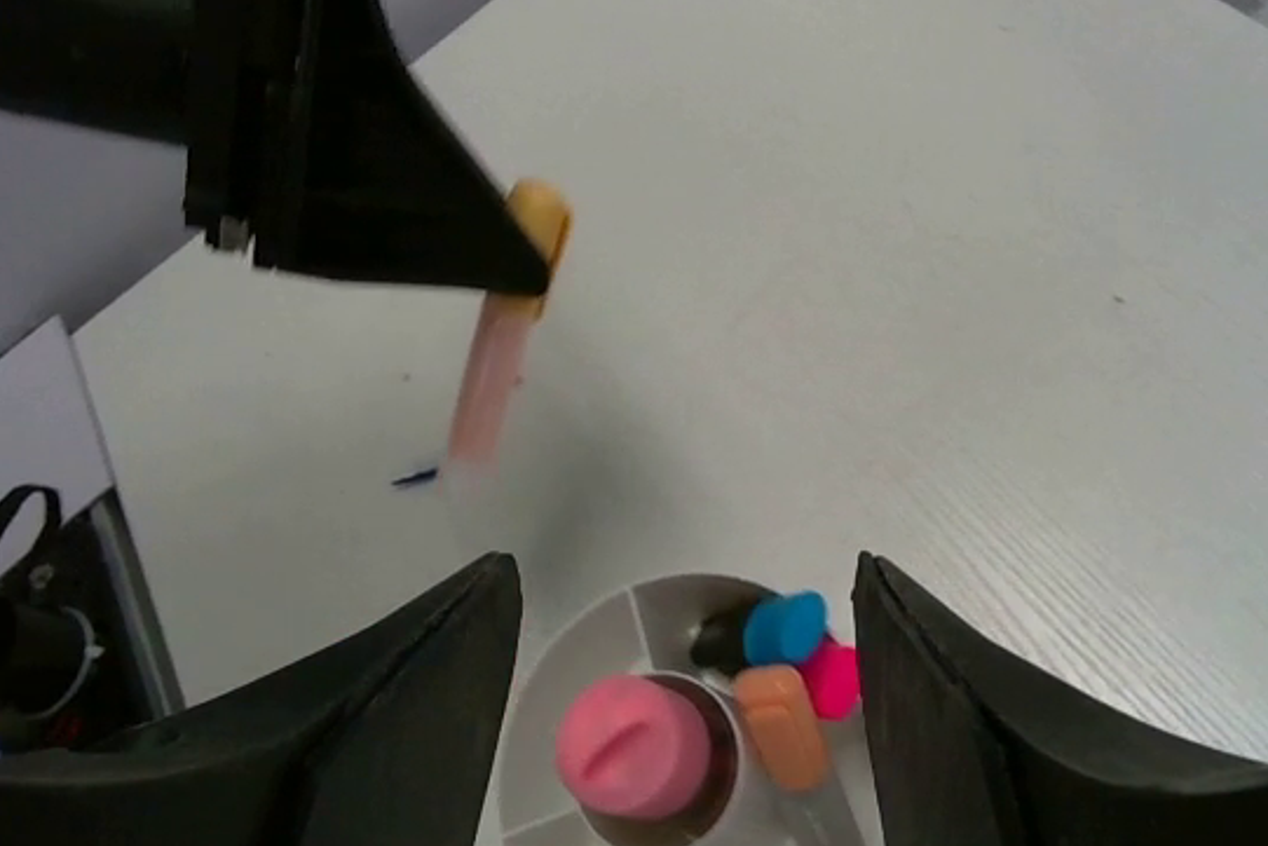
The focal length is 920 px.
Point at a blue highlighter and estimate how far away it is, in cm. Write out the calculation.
Position in the image: (788, 624)
Edge pixels: (785, 596), (785, 664)
Size in pixels = 664 - 596 = 68 px
True size ~ 2.4 cm
Depth = focal length * true size / size in pixels = 920 * 2.4 / 68 = 32.5 cm
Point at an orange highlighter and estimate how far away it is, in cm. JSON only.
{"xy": [507, 317], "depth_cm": 30.4}
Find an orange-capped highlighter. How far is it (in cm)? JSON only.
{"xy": [774, 699], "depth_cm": 29.3}
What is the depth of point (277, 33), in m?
0.228
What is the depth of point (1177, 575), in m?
0.391
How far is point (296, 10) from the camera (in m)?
0.228
